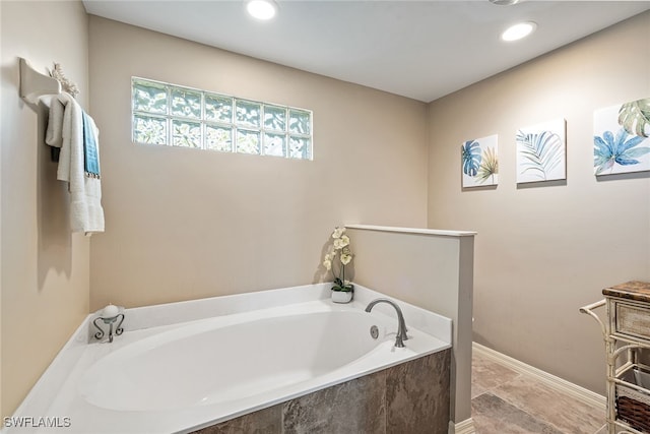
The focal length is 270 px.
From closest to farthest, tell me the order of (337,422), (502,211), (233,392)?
(337,422), (233,392), (502,211)

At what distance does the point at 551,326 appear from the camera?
2008 millimetres

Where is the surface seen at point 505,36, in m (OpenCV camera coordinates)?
(1.24, -1.25, 1.87)

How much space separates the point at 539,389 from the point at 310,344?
169cm

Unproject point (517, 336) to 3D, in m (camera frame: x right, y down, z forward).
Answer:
(1.57, 0.98, 2.21)

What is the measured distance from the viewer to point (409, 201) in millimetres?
2982

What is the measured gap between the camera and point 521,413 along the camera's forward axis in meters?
1.72

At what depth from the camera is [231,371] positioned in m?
1.86

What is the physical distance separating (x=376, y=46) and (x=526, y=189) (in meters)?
1.62

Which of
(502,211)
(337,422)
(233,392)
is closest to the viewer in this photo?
(337,422)

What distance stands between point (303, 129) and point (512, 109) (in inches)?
69.8

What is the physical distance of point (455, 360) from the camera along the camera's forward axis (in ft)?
5.06

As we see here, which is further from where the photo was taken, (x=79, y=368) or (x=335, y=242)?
(x=335, y=242)

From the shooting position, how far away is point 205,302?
1971 millimetres

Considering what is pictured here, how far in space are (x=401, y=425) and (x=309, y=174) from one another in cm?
183

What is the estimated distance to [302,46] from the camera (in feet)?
6.61

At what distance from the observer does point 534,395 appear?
189cm

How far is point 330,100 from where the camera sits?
2.51m

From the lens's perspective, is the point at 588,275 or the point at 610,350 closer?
the point at 610,350

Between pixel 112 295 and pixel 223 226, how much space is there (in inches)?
31.6

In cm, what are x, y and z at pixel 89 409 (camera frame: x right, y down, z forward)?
(-90, 73, 104)

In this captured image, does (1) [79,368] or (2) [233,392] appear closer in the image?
(1) [79,368]

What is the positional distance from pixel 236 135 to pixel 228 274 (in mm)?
1085
